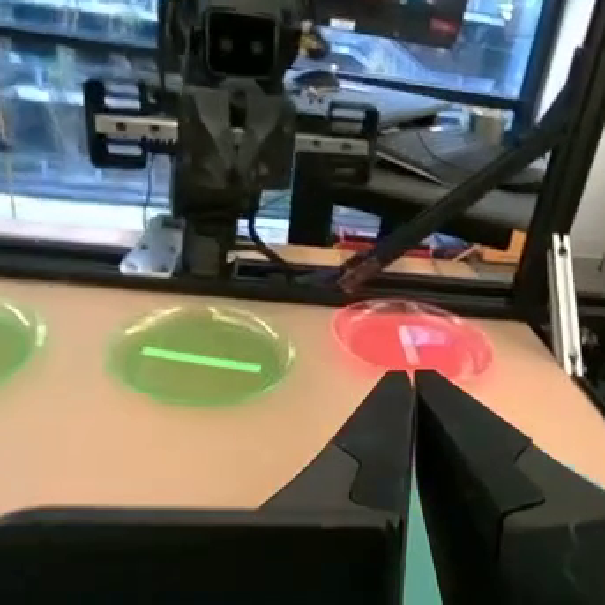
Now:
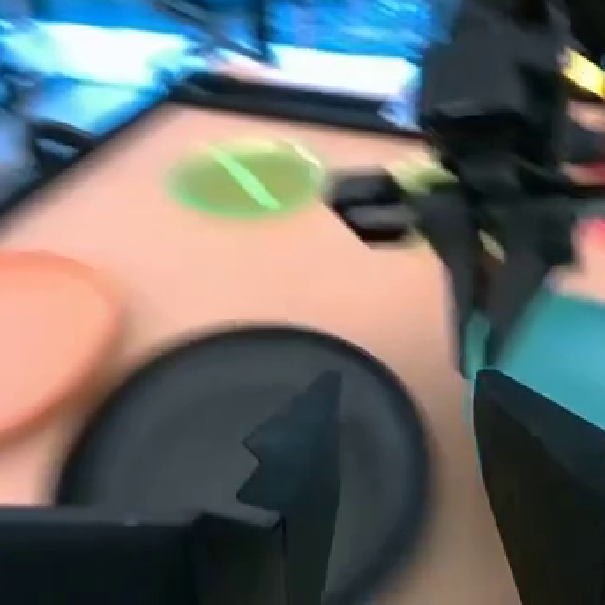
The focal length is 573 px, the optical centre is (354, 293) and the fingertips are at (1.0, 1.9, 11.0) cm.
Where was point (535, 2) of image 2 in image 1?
[278, 153]
